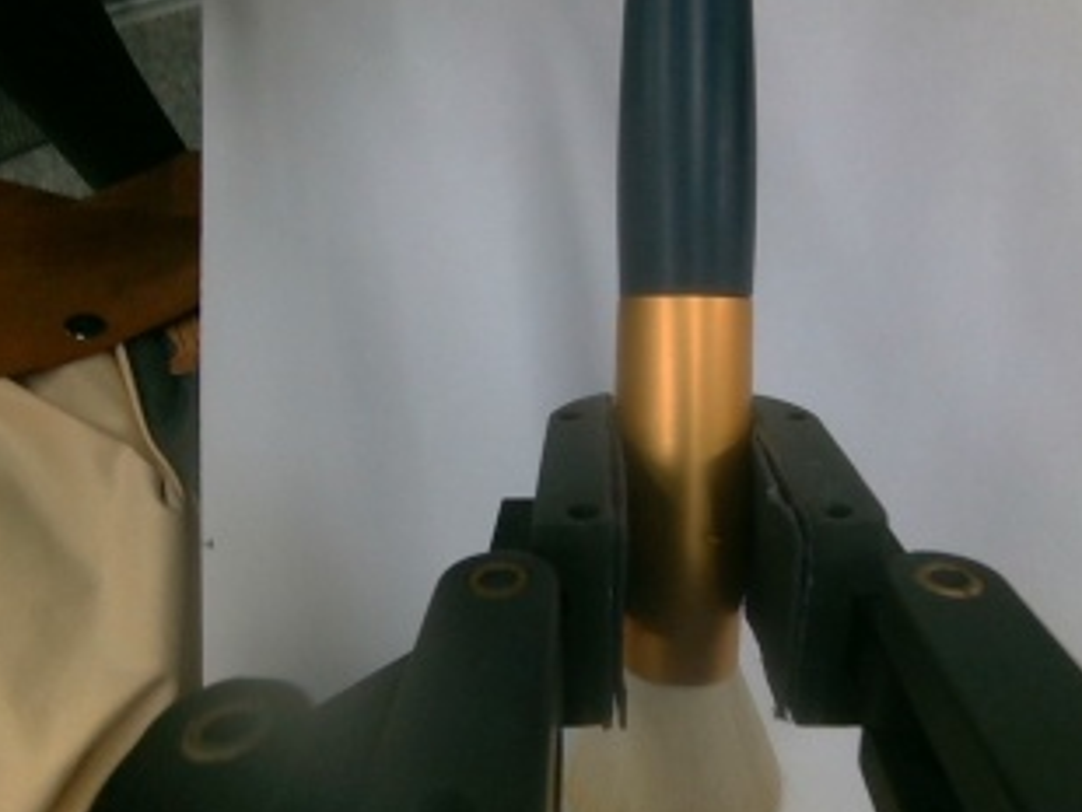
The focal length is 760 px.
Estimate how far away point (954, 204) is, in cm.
19.3
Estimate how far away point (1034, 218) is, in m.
0.19
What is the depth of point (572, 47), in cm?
22.1
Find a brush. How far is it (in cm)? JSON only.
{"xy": [684, 215], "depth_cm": 7.4}
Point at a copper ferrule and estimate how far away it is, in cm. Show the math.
Position in the image: (684, 393)
Endpoints: (684, 295), (684, 684)
Size in pixels = 684 - 295 = 389 px
Actual size ≈ 4.2 cm
Distance from the camera = focal length × actual size / size in pixels = 760 × 4.2 / 389 = 8.2 cm
